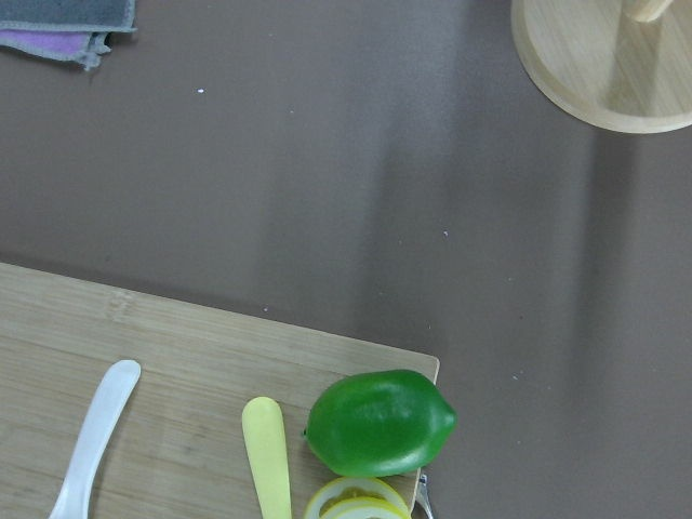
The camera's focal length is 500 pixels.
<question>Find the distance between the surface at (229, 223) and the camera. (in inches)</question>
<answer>12.3 inches</answer>
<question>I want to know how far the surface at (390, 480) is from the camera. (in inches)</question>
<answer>10.5 inches</answer>
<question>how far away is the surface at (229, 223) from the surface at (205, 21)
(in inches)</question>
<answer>5.5 inches</answer>
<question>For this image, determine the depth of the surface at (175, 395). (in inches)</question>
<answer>11.1 inches</answer>
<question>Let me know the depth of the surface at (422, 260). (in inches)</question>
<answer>11.8 inches</answer>
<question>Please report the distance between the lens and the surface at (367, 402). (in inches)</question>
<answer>9.1 inches</answer>
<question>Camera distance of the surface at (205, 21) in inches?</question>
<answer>13.2 inches</answer>
